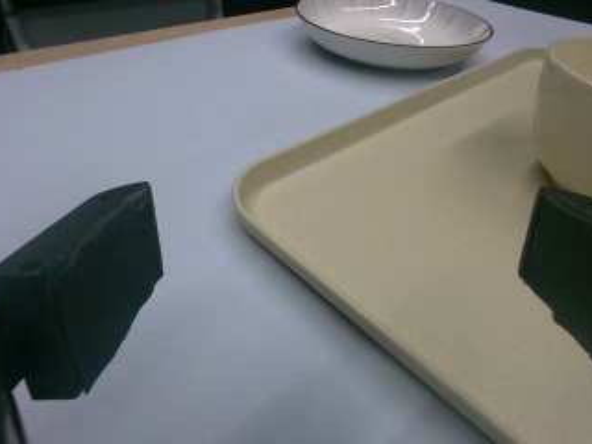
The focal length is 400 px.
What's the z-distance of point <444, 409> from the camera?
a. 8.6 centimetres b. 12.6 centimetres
b. 12.6 centimetres
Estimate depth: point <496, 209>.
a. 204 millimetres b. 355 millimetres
a. 204 millimetres
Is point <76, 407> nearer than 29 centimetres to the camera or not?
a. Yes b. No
a. Yes
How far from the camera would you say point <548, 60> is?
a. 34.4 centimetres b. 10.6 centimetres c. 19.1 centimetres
c. 19.1 centimetres
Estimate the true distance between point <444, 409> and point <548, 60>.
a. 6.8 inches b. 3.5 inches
a. 6.8 inches
